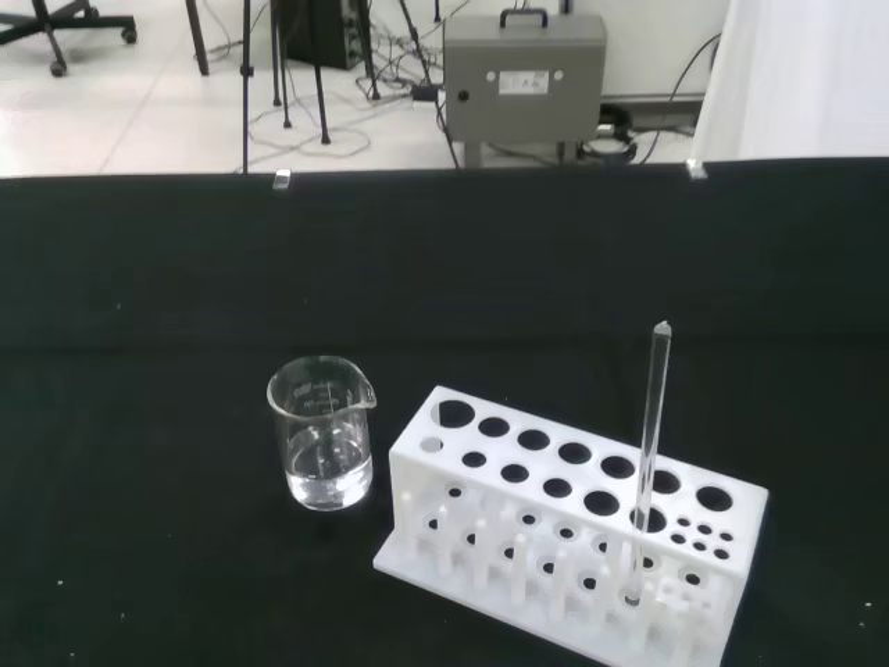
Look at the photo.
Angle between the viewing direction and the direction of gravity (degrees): 51
